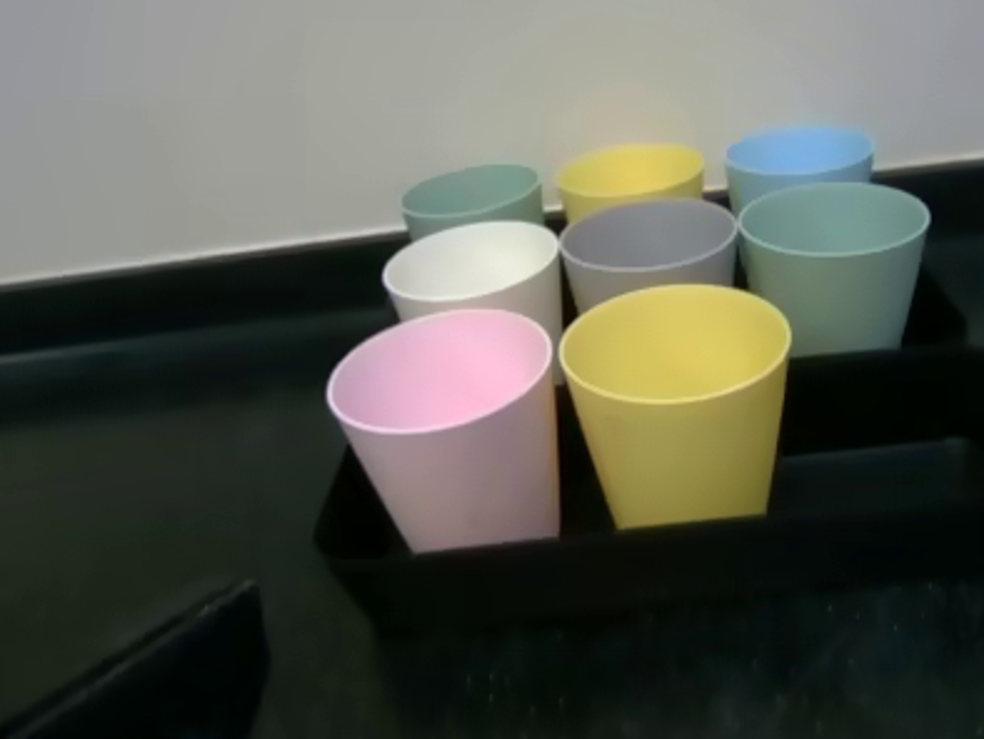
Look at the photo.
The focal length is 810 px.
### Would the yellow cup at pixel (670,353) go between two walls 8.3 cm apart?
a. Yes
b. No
a. Yes

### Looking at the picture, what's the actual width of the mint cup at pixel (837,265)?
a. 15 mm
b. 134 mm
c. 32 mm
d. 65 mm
d. 65 mm

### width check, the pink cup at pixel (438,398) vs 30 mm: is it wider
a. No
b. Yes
b. Yes

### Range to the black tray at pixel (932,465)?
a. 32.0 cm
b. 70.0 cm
a. 32.0 cm

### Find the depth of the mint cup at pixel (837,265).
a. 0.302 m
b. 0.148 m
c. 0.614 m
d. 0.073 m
a. 0.302 m

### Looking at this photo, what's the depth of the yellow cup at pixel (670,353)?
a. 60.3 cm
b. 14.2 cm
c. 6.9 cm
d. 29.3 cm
d. 29.3 cm

